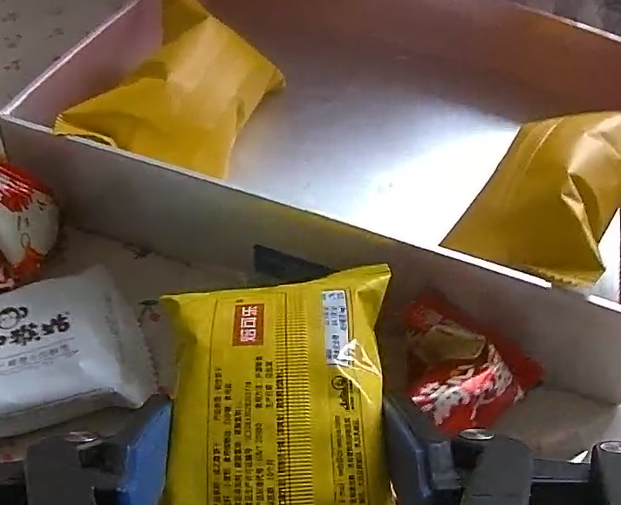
I need to know: is pixel column 136, row 74 over 10 cm from the camera?
yes
What depth would a depth sensor at the camera report for pixel column 437, row 201? Answer in a sentence.
Pixel column 437, row 201 has a depth from the camera of 27.4 cm.
pixel column 474, row 155 vs pixel column 23, row 269, which is further away
Answer in a sentence.
Between pixel column 474, row 155 and pixel column 23, row 269, the object deeper in the scene is pixel column 474, row 155.
How far does the camera sit from pixel column 44, row 248? Tell me briefly.
The depth of pixel column 44, row 248 is 22.8 cm.
At what distance from the camera does pixel column 616, row 36 appear? Answer in a sentence.
Looking through the camera, pixel column 616, row 36 is about 30.7 cm away.
Tell me the distance from the viewpoint to pixel column 105, row 187. Tell me briefly.
The depth of pixel column 105, row 187 is 22.7 cm.
How far would I have to move to get from pixel column 44, row 248 to pixel column 136, row 74 in a straight line? Answer in a sentence.
As the crow flies, pixel column 44, row 248 to pixel column 136, row 74 is 7.7 cm.
